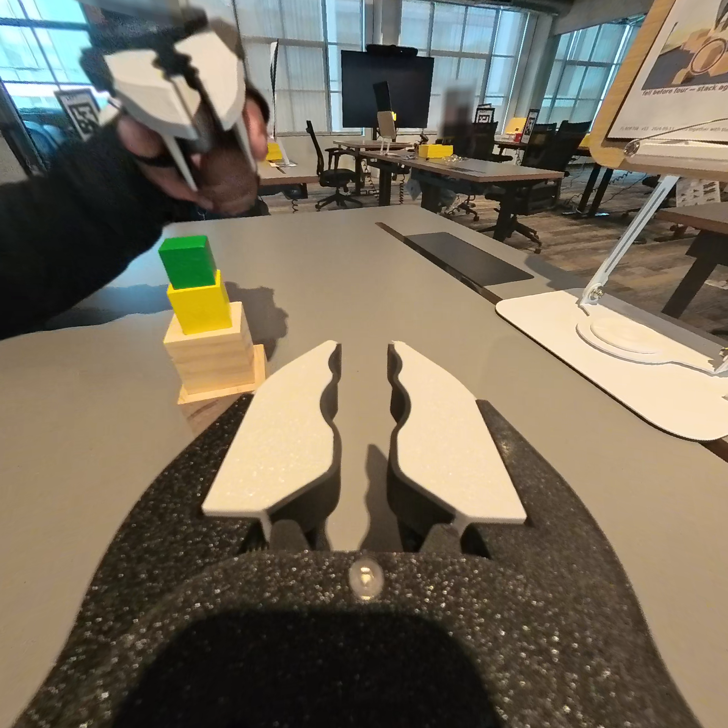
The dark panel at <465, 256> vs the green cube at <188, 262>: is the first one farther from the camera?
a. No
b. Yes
b. Yes
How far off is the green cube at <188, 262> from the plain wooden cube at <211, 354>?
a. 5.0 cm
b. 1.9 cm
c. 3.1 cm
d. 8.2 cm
a. 5.0 cm
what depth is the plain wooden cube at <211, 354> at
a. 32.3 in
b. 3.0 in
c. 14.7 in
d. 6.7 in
d. 6.7 in
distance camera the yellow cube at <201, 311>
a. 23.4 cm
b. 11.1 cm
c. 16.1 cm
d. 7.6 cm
c. 16.1 cm
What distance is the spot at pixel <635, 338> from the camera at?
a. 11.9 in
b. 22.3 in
a. 11.9 in
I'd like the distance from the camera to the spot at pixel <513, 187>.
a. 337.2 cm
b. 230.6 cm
b. 230.6 cm
